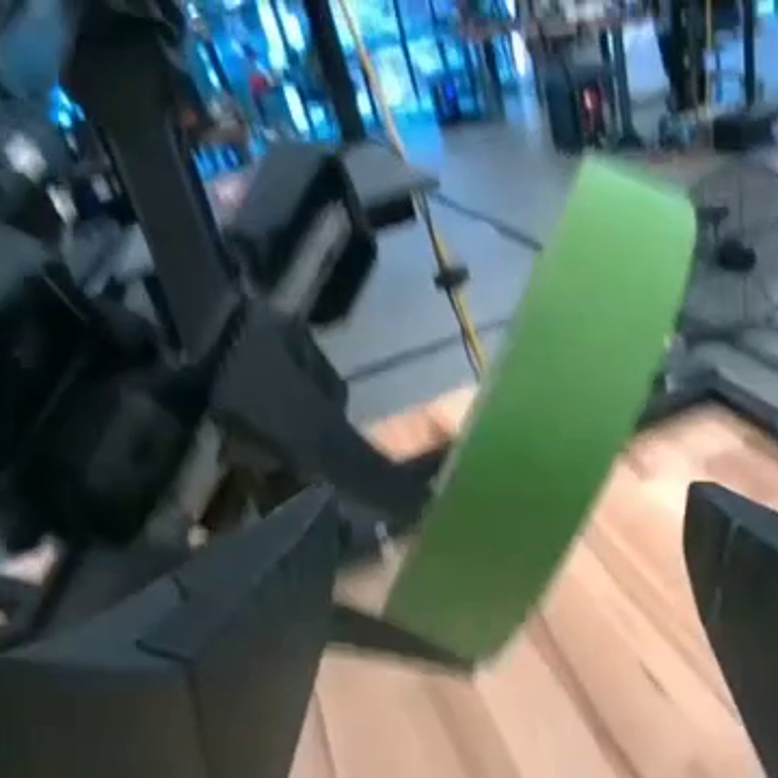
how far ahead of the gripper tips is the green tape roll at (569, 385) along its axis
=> 1.5 cm
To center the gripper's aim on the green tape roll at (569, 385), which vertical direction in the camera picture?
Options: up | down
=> up
